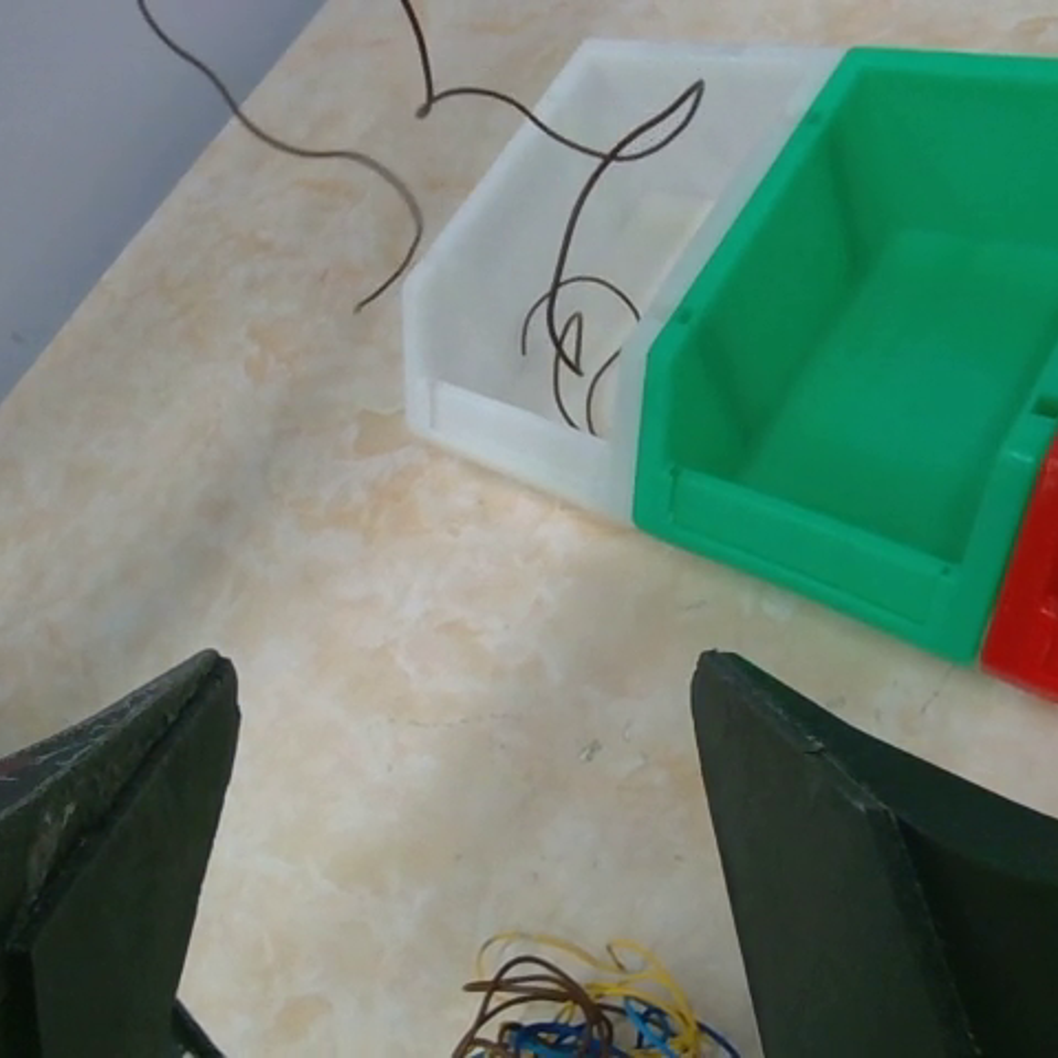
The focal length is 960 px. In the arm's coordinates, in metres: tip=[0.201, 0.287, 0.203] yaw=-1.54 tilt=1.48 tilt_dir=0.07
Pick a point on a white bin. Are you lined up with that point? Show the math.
White bin: pixel (666, 203)
Where the gripper would land, going straight down: (747, 919)
Offset right in the image ≈ 0.015 m (measured in the arm's xy plane; from this camera angle, the point appears left of the landing spot)
Offset up in the image ≈ 0.315 m
Image right, in the arm's axes = (cos(yaw), sin(yaw)) = (cos(-1.54), sin(-1.54)) = (0.031, -1.000)
Image up, in the arm's axes = (-sin(yaw), cos(yaw)) = (1.000, 0.031)
Move = offset right × image right + offset up × image up = 0.015 × (0.031, -1.000) + 0.315 × (1.000, 0.031) = (0.315, -0.005) m
Goal = tip + move = (0.201, 0.287) + (0.315, -0.005) = (0.516, 0.282) m
Distance to move = √(0.315² + (-0.005)²) = 0.315 m
Lined up (within 0.02 m)? 0.315 ≥ 0.02, so no
